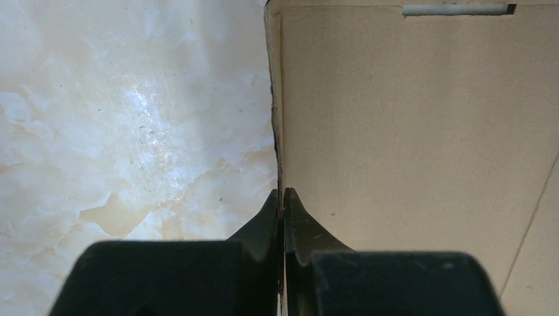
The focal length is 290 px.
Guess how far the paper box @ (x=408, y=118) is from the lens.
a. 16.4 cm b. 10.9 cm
a
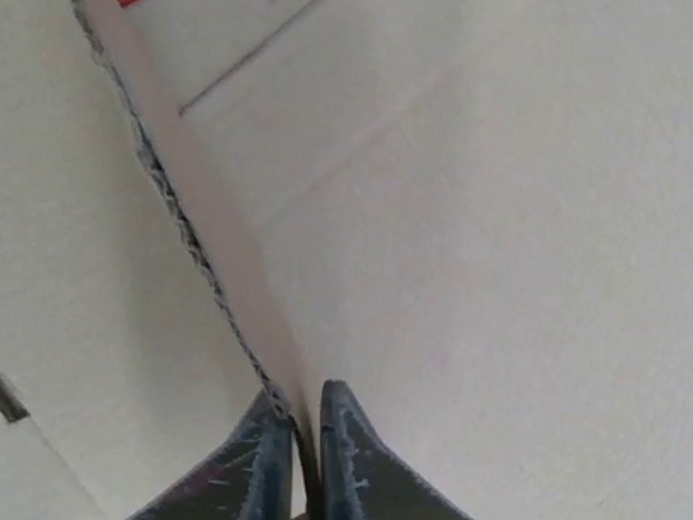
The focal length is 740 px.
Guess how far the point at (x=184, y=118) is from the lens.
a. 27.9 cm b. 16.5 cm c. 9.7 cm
b
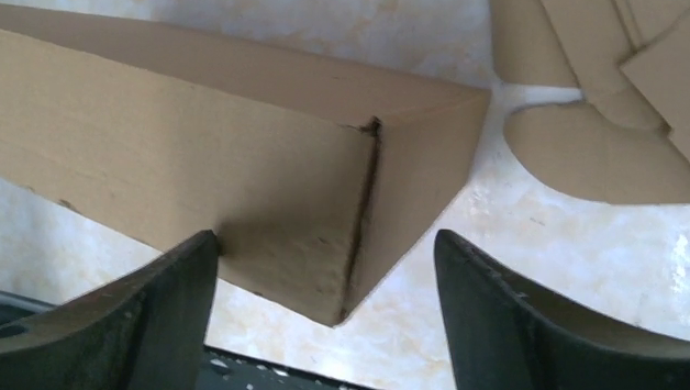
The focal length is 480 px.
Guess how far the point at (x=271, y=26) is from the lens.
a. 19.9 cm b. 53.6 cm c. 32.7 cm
c
